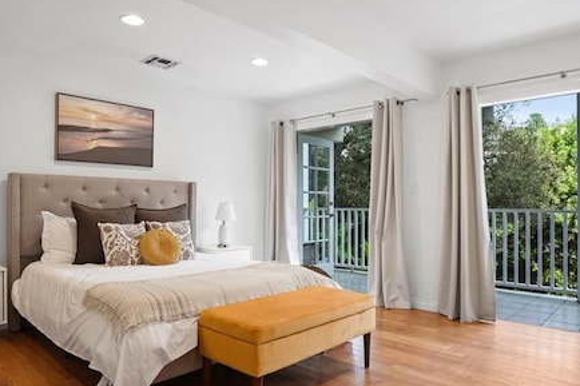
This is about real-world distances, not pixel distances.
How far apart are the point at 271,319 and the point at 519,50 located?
3.12 metres

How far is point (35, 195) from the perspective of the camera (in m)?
3.87

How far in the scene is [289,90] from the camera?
5123 mm

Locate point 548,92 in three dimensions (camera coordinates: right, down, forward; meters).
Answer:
(2.11, -0.82, 3.50)

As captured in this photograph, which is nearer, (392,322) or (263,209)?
(392,322)

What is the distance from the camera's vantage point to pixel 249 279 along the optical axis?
2.83 m

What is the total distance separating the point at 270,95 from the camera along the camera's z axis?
5.38m

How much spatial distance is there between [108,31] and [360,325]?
112 inches

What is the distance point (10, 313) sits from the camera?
3.71 metres

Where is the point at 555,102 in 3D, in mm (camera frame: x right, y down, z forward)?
(2971, -1018, 4789)

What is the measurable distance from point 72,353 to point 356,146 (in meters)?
6.40

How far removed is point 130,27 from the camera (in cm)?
350

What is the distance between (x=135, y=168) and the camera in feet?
15.1

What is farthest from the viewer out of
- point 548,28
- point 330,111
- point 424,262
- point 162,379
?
point 330,111

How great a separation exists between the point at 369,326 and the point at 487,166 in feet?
12.2

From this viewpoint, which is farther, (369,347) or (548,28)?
(548,28)

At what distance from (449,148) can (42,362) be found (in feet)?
11.6

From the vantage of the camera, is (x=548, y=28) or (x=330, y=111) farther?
(x=330, y=111)

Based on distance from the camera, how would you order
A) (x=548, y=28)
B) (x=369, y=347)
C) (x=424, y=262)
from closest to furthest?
(x=369, y=347)
(x=548, y=28)
(x=424, y=262)

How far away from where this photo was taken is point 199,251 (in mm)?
4821

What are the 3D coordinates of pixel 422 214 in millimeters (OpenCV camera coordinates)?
(1323, 213, 4293)

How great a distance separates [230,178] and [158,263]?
203 cm

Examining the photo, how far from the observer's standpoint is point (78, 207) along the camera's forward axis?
152 inches
